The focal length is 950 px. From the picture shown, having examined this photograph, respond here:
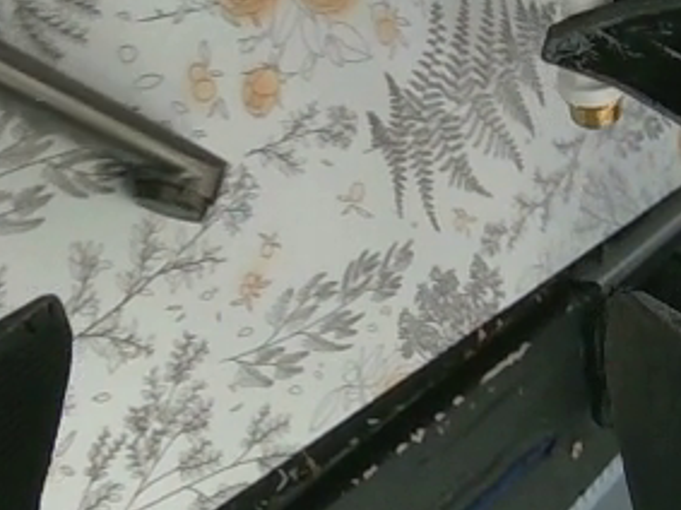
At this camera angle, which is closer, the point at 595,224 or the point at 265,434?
the point at 265,434

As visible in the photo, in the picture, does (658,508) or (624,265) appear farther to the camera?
(624,265)

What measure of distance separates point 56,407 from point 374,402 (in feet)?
0.882

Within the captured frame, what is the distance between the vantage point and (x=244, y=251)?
337 millimetres

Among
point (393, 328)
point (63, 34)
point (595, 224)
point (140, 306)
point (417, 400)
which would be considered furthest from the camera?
point (595, 224)

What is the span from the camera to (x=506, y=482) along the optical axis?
1.572 ft

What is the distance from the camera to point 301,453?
0.373m

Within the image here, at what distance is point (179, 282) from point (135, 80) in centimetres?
6.9

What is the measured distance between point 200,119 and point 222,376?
0.298ft

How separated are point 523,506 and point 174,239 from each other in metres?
0.270

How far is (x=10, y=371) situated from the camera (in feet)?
0.406

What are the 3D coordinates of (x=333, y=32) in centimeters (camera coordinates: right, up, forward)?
(-0.3, 8.5, 35.6)

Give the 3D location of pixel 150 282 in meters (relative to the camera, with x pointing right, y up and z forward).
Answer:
(-0.061, -0.009, 0.307)

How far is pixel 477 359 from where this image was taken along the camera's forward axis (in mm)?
461

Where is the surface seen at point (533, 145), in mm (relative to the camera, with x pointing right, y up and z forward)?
(97, 55, 471)

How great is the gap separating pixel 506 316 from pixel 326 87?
176mm

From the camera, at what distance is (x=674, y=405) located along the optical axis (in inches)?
4.59

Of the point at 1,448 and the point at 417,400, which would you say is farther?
the point at 417,400

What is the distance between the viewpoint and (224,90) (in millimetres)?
320

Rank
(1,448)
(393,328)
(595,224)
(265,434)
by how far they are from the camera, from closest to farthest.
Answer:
(1,448) < (265,434) < (393,328) < (595,224)

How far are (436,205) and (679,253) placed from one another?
0.250 m

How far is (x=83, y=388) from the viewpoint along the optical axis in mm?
294

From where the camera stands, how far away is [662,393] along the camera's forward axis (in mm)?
121
